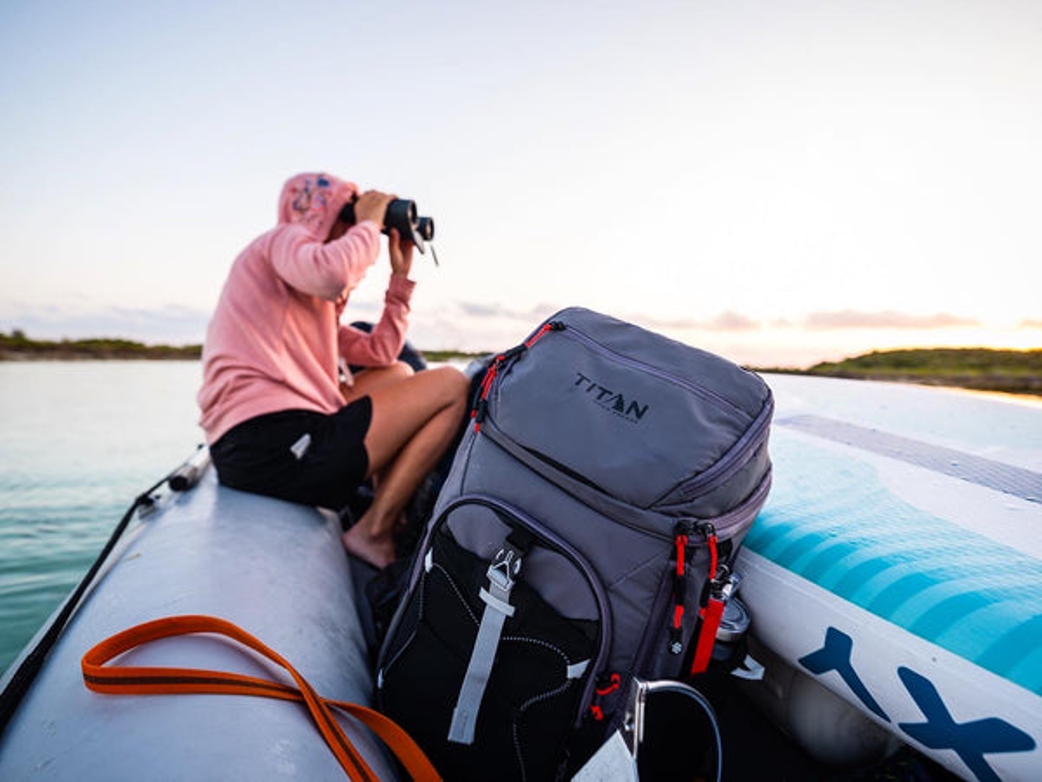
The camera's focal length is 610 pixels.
Say which is nearer to the lens: the black shorts or the binoculars.
The black shorts is in front.

Which is farther out, pixel (x=863, y=650) or the pink hooded sweatshirt?
The pink hooded sweatshirt, it's more distant.

Say the depth of the person in pink hoodie. [meters] A rough figure will do.
About 1.5 m.

how far the person in pink hoodie at pixel (x=306, y=369) from the binoculars at pixel (x=402, y=221)
[meters] A rough figure will do.
Best guess: 0.4 m.

Depth to pixel (x=462, y=612), please. [meters] A rough figure will do.
0.9 m.

If I'm looking through this camera, how far away is pixel (x=283, y=471) (meters)? A rough figure will do.
1.3 m.

If you stretched a string from the black shorts at pixel (x=297, y=454) straight to the pink hooded sweatshirt at pixel (x=296, y=313), how long would it be (meters)? A rough figure will do.
It's about 0.4 m.

Distance from pixel (x=863, y=650) to pixel (x=283, y=471) (meters)? A rough figure will do.
Approximately 1.1 m.

